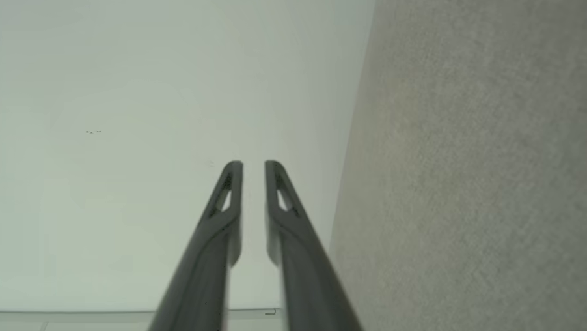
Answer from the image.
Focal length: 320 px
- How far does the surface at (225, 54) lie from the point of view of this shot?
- 544 mm
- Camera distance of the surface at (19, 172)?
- 568 mm
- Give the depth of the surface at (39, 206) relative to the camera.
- 609 mm
